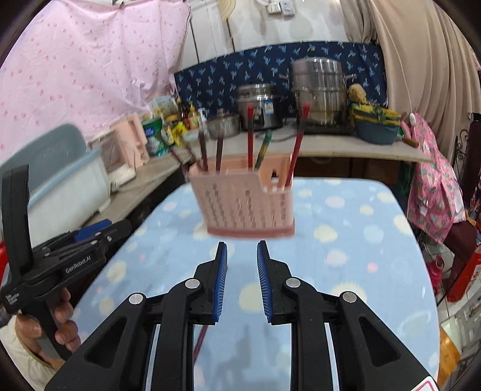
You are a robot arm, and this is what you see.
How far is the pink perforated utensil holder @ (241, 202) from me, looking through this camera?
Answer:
I'd say 328 millimeters.
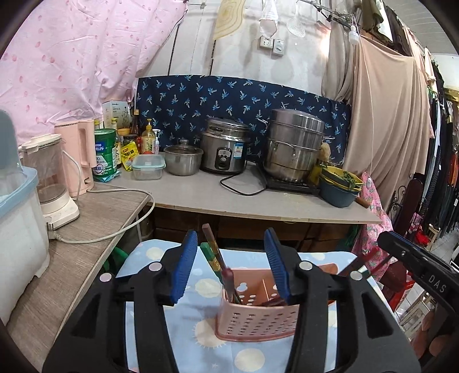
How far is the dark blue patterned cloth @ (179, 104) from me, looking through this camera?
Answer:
I'd say 985 millimeters.
